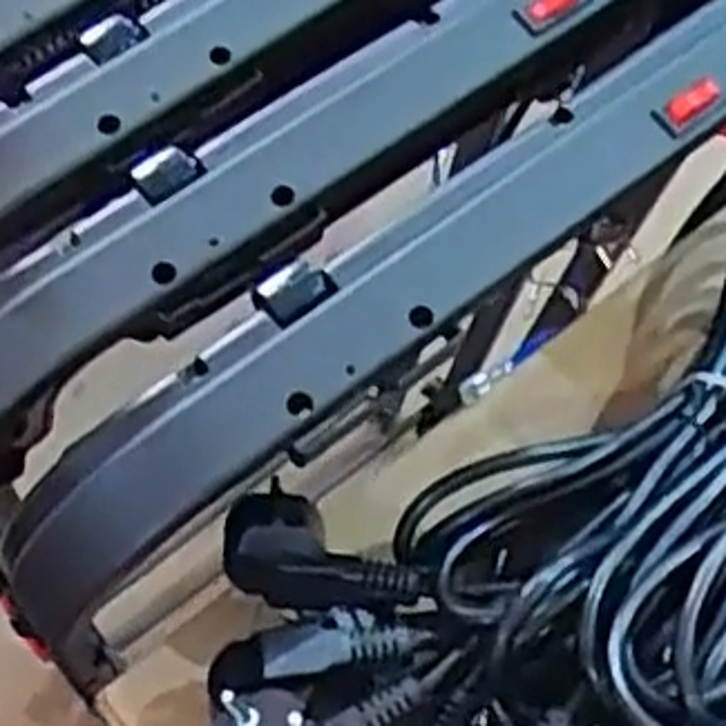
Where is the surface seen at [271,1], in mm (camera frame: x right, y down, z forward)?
(-36, -141, 512)

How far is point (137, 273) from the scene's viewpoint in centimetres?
44.9

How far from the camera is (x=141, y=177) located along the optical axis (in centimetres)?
46.7

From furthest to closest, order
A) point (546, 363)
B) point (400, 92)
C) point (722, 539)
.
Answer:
1. point (546, 363)
2. point (400, 92)
3. point (722, 539)

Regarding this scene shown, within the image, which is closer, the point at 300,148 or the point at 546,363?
the point at 300,148

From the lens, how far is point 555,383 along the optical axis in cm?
54.1

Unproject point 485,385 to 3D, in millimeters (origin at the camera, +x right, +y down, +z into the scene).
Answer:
(49, 9, 528)

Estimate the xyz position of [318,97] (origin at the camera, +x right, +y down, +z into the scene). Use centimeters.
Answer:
(-1.6, -9.8, 48.7)

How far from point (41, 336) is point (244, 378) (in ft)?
0.259

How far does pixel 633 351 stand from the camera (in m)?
0.545

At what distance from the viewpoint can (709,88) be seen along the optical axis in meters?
0.465

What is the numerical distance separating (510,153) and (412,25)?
7.4cm

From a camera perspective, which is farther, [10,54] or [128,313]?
[10,54]

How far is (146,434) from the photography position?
16.67 inches

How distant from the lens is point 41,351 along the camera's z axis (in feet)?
1.492

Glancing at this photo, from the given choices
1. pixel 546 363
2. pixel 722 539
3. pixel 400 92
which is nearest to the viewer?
pixel 722 539

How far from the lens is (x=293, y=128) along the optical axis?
1.574 ft

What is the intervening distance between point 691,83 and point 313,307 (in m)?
0.159

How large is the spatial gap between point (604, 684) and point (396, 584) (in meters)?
0.083

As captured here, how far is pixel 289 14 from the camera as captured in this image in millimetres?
509

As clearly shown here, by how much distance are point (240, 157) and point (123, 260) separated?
5.6cm

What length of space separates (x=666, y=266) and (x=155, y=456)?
0.792 ft

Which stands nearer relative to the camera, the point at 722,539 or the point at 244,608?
the point at 722,539
